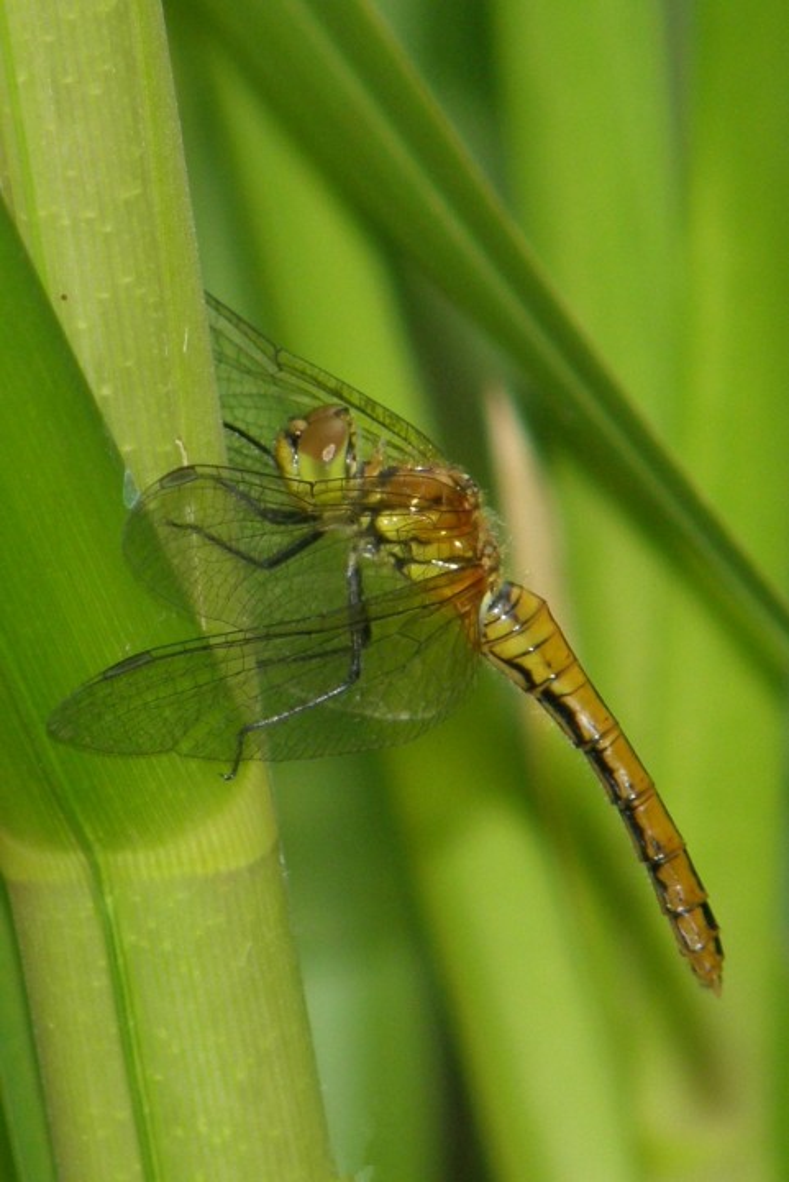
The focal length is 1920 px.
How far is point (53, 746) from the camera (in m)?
0.07
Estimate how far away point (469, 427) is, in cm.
11.1
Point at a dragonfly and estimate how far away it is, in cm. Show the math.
Position in the image: (345, 606)
Edge pixels: (163, 478), (719, 936)
Size in the image = √((719 − 163)² + (936 − 478)²) = 720 px
True size ≈ 3.6 cm
Distance from the camera = focal length × true size / size in the image = 1920 × 3.6 / 720 = 9.6 cm
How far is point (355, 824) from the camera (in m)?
0.10
